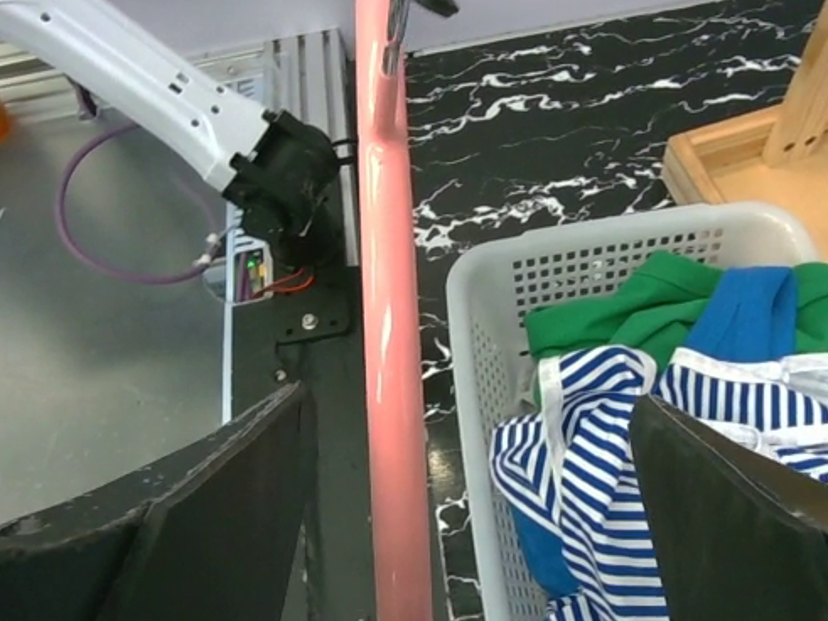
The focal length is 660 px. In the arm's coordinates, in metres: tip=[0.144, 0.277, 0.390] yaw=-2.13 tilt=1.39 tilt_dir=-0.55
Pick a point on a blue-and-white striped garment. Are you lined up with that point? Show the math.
Blue-and-white striped garment: at (602, 483)
Spot straight below the gripper: (509, 585)
Error right in the picture ≈ 0.052 m
Error up in the picture ≈ 0.036 m
Picture right, in the arm's axes = (cos(yaw), sin(yaw)) = (cos(-2.13), sin(-2.13)) = (-0.531, -0.848)
Picture up, in the arm's axes = (-sin(yaw), cos(yaw)) = (0.848, -0.531)
Move = error right × picture right + error up × picture up = 0.052 × (-0.531, -0.848) + 0.036 × (0.848, -0.531) = (0.003, -0.063) m
Goal = tip + move = (0.144, 0.277) + (0.003, -0.063) = (0.147, 0.214) m
Length of the move = √(0.003² + (-0.063)²) = 0.063 m
Lined up (within 0.02 m)? 0.063 ≥ 0.02, so no
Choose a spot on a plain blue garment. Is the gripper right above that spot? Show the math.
Plain blue garment: at (752, 304)
Spot straight below the gripper: (509, 585)
Error right in the picture ≈ 0.170 m
Error up in the picture ≈ 0.168 m
Picture right, in the arm's axes = (cos(yaw), sin(yaw)) = (cos(-2.13), sin(-2.13)) = (-0.531, -0.848)
Picture up, in the arm's axes = (-sin(yaw), cos(yaw)) = (0.848, -0.531)
Move = error right × picture right + error up × picture up = 0.170 × (-0.531, -0.848) + 0.168 × (0.848, -0.531) = (0.052, -0.233) m
Goal = tip + move = (0.144, 0.277) + (0.052, -0.233) = (0.196, 0.044) m
Length of the move = √(0.052² + (-0.233)²) = 0.239 m
Lined up (within 0.02 m)? 0.239 ≥ 0.02, so no
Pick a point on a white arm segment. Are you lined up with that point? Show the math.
White arm segment: at (113, 34)
Spot straight below the gripper: (509, 585)
Error right in the picture ≈ -0.258 m
Error up in the picture ≈ 0.342 m
Picture right, in the arm's axes = (cos(yaw), sin(yaw)) = (cos(-2.13), sin(-2.13)) = (-0.531, -0.848)
Picture up, in the arm's axes = (-sin(yaw), cos(yaw)) = (0.848, -0.531)
Move = error right × picture right + error up × picture up = -0.258 × (-0.531, -0.848) + 0.342 × (0.848, -0.531) = (0.427, 0.037) m
Goal = tip + move = (0.144, 0.277) + (0.427, 0.037) = (0.571, 0.314) m
Length of the move = √(0.427² + 0.037²) = 0.429 m
Lined up (within 0.02 m)? 0.429 ≥ 0.02, so no
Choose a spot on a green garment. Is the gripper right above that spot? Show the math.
Green garment: at (653, 304)
Spot straight below the gripper: (509, 585)
Error right in the picture ≈ 0.113 m
Error up in the picture ≈ 0.193 m
Picture right, in the arm's axes = (cos(yaw), sin(yaw)) = (cos(-2.13), sin(-2.13)) = (-0.531, -0.848)
Picture up, in the arm's axes = (-sin(yaw), cos(yaw)) = (0.848, -0.531)
Move = error right × picture right + error up × picture up = 0.113 × (-0.531, -0.848) + 0.193 × (0.848, -0.531) = (0.104, -0.198) m
Goal = tip + move = (0.144, 0.277) + (0.104, -0.198) = (0.248, 0.079) m
Length of the move = √(0.104² + (-0.198)²) = 0.224 m
Lined up (within 0.02 m)? 0.224 ≥ 0.02, so no
